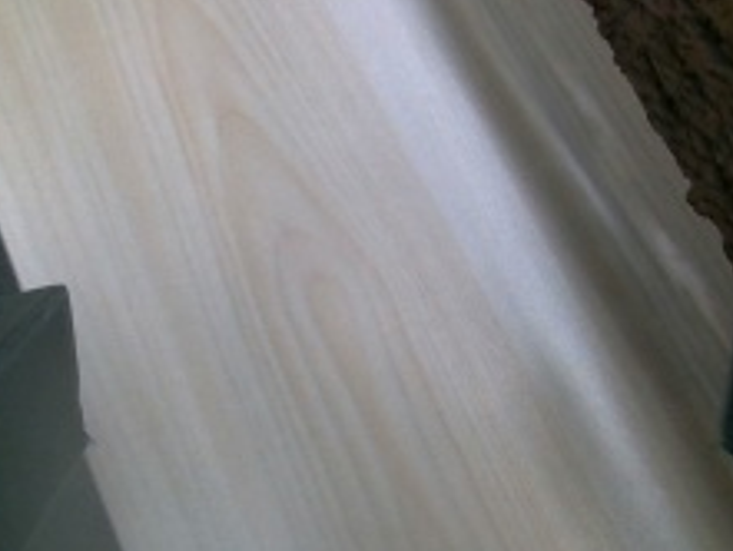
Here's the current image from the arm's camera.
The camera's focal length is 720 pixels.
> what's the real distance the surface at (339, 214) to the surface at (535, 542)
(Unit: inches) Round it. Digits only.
3
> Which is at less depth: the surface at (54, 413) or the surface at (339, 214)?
surface at (54, 413)
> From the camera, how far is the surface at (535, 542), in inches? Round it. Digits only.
6
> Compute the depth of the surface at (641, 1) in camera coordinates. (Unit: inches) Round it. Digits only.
6
